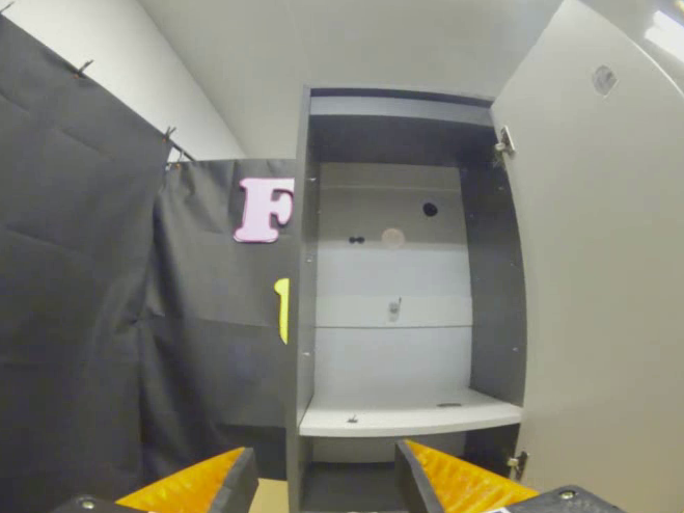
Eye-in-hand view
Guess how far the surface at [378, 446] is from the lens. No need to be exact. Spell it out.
fifteen inches

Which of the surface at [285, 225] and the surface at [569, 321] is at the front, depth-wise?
the surface at [569, 321]

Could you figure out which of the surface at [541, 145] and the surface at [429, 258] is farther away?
the surface at [429, 258]

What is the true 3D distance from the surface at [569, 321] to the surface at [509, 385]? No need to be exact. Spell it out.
five inches

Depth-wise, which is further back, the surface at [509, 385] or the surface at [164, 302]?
the surface at [164, 302]

